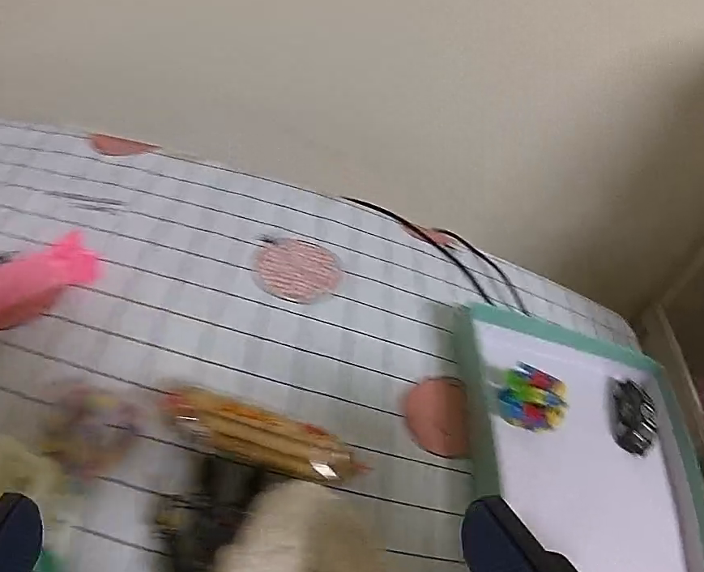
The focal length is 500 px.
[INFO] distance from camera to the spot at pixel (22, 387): 21.7 cm
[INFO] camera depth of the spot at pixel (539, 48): 40.3 cm
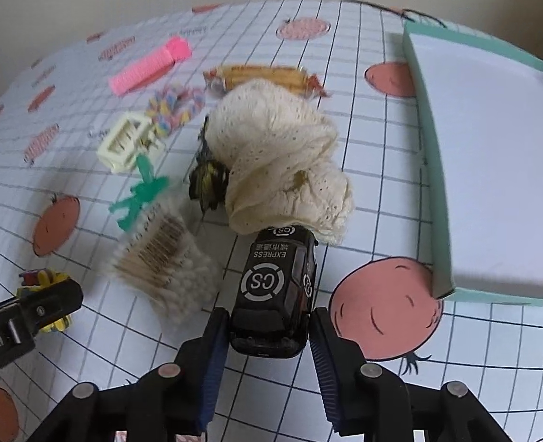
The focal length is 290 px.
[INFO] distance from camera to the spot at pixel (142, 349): 15.8 cm
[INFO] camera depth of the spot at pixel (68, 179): 24.2 cm
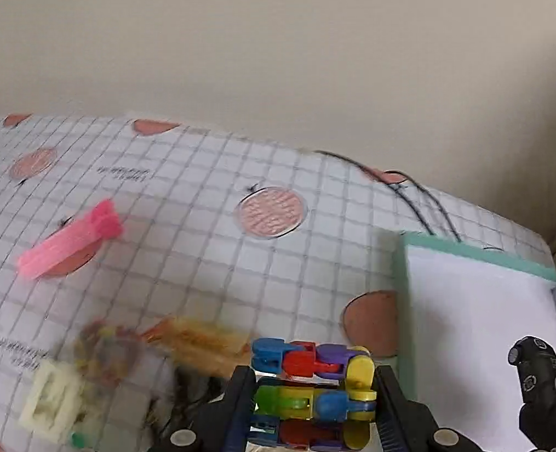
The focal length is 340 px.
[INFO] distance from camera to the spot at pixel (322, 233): 31.1 cm
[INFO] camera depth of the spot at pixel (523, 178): 39.7 cm
